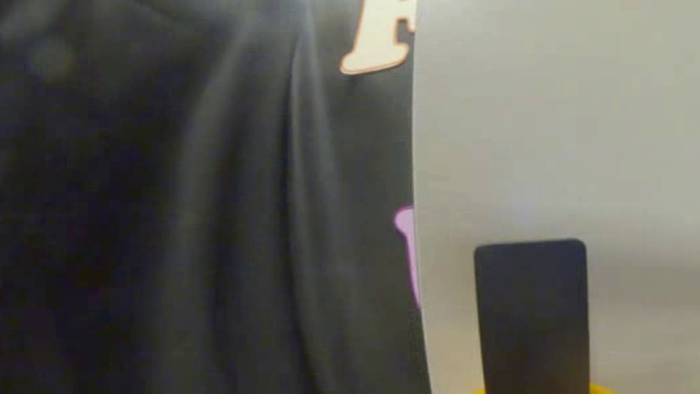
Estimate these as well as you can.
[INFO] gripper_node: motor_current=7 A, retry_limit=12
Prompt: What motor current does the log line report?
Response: The log line reports a motor current of 7 A.

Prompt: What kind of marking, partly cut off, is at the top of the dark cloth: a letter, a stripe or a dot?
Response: Letter

Prompt: Please tell me the depth of pixel <241, 185> as seen from the camera. Roughly is fine. Reply in plain English.
Response: From the lens, pixel <241, 185> is about 87 centimeters away.

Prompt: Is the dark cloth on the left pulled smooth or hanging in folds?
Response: It has soft folds running down it.

Prompt: Let me know the depth of the spot located at <531, 352>. Roughly is fine. Reply in plain English.
Response: The spot located at <531, 352> lies at roughly 10 centimeters from the camera.

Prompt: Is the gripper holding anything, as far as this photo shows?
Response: It isn't clear from this view whether the gripper is holding anything.

Prompt: How distant is the spot located at <531, 352> from pixel <622, 301>? Roughly is fine. Reply in plain English.
Response: The 3D distance between pixel <622, 301> and the spot located at <531, 352> comes to 5 centimeters.

Prompt: What's the 3D distance pixel <264, 222> to pixel <313, 254>? Roughly is fine. Reply in plain English.
Response: From pixel <264, 222> to pixel <313, 254> it is 13 centimeters.

